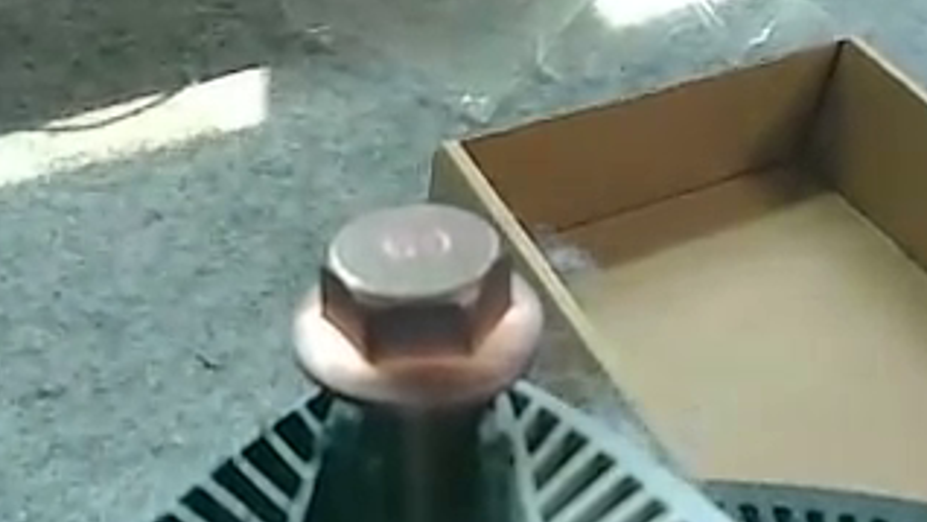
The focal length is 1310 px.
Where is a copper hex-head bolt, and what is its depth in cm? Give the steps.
Pixel: (421, 322)
Edge pixels: (418, 205), (418, 409)
Size in pixels = 409 - 205 = 204 px
Physical size ~ 1.7 cm
Distance = focal length * physical size / size in pixels = 1310 * 1.7 / 204 = 10.9 cm
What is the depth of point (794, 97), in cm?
42.3
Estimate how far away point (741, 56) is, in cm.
49.4
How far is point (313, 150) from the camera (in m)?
0.43
